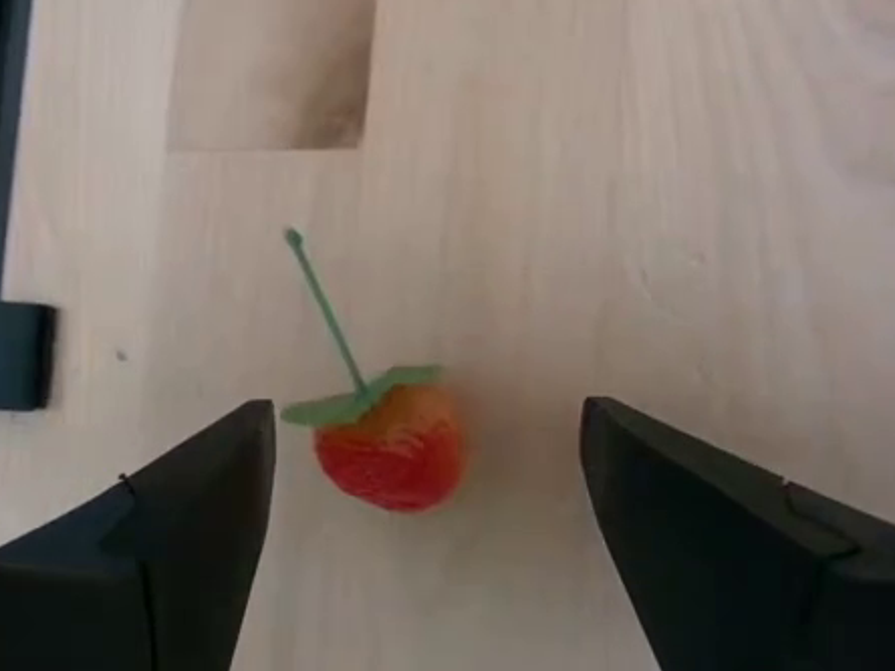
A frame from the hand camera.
<question>Would the green stem seen at (291, 232) have to move rightward in the picture to reach its centre?</question>
<answer>yes</answer>
<question>If the robot was trying to centre the green stem seen at (291, 232), did its aim overshoot to the left?</question>
<answer>no</answer>
